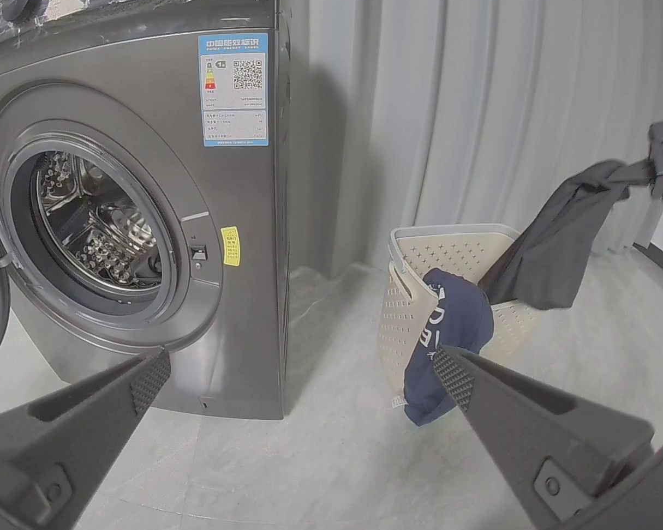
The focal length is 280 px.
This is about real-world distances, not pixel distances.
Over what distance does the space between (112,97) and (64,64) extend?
75 mm

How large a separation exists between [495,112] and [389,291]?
2.340 ft

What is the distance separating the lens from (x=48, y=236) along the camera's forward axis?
365 mm

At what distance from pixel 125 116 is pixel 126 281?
365 mm

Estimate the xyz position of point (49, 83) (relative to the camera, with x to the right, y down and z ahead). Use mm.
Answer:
(-315, -191, 178)

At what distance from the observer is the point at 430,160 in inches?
35.06

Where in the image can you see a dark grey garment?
(559, 250)

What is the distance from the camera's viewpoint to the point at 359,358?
78.3 centimetres

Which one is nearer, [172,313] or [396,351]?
[172,313]

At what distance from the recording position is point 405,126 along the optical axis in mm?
774

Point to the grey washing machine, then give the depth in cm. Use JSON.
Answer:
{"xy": [133, 174], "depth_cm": 26.5}

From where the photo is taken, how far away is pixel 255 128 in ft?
0.803

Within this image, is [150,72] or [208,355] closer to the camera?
[150,72]

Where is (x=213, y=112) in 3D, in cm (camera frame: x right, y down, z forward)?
(-11.2, -14.5, 22.9)

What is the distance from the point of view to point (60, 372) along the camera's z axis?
50.6cm

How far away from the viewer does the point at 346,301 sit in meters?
0.966

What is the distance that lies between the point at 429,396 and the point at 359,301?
19.28 inches

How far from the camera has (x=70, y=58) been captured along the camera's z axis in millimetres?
164

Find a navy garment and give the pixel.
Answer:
(440, 342)

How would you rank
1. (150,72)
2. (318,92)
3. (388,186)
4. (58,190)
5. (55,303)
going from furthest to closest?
(388,186) > (318,92) > (58,190) > (55,303) > (150,72)

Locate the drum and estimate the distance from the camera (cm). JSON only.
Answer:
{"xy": [95, 223], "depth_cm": 58.4}
